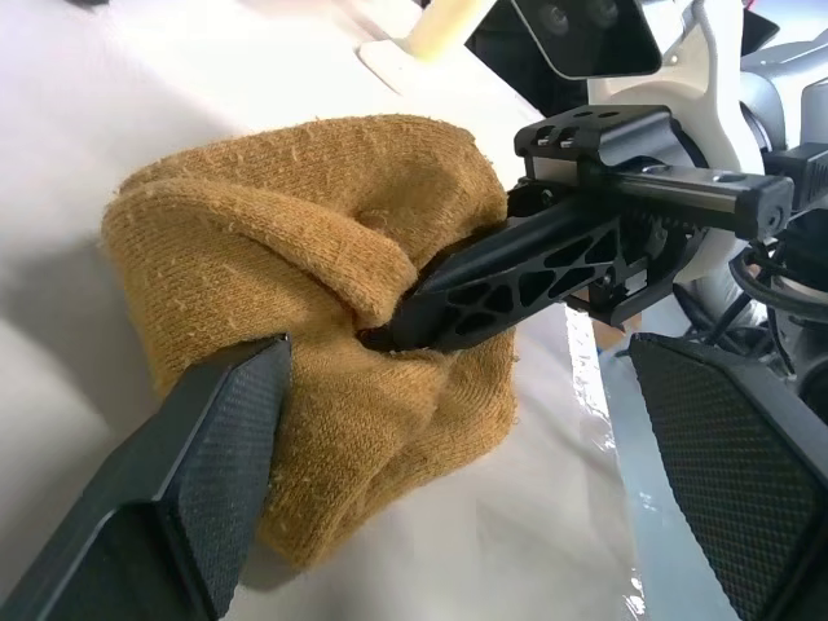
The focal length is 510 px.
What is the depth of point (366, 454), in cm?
9.4
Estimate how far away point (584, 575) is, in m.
0.147
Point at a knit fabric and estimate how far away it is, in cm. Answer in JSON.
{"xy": [298, 232], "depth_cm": 9.5}
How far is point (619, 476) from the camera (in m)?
0.192
